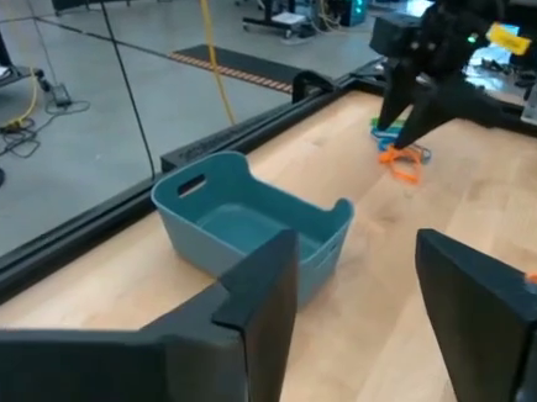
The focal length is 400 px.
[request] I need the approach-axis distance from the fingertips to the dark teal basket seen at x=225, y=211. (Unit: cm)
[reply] About 26.2 cm.
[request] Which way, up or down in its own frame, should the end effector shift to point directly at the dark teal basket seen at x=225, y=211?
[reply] It's down.
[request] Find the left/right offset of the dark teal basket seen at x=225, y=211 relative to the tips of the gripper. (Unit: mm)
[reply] Looks like 104 mm left.
